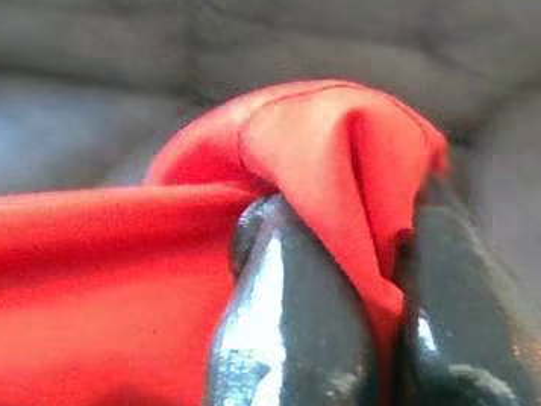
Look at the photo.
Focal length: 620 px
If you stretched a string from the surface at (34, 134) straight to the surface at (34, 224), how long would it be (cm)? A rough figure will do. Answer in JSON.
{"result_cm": 83}
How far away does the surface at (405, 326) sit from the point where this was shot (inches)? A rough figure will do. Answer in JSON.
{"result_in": 2}
